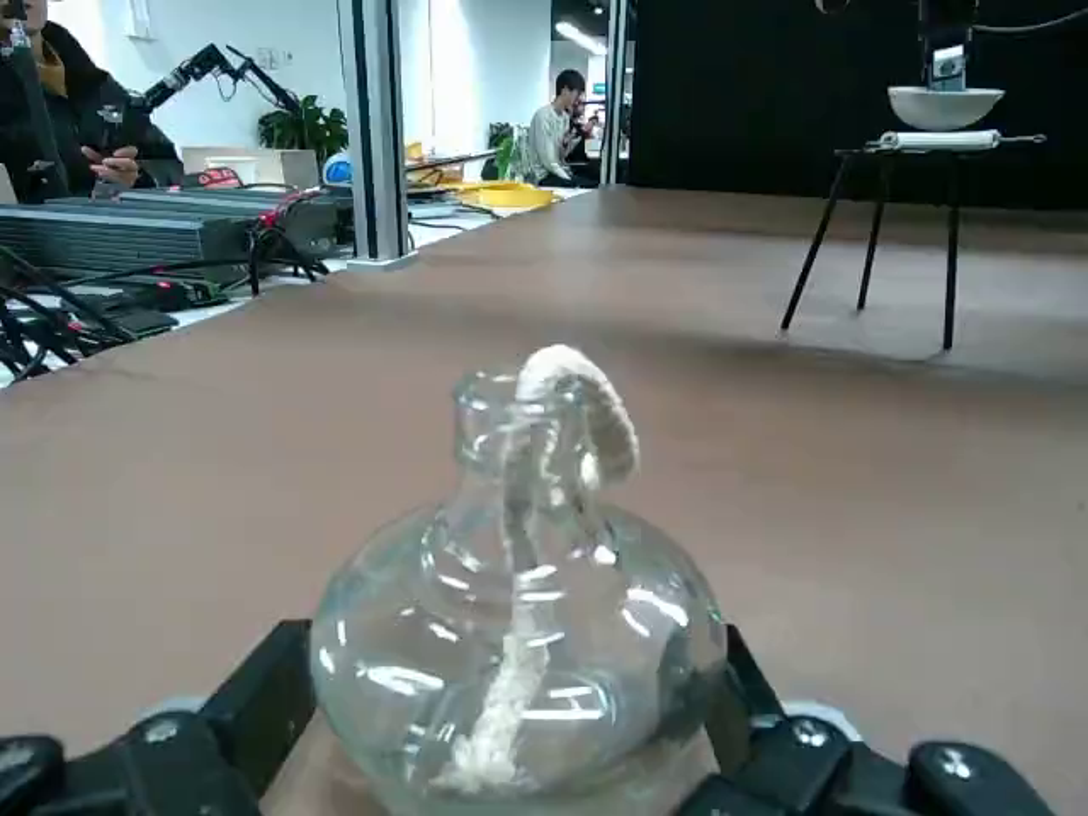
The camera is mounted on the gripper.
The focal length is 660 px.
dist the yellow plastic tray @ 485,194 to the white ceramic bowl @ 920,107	98.6 cm
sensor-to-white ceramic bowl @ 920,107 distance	41.3 cm
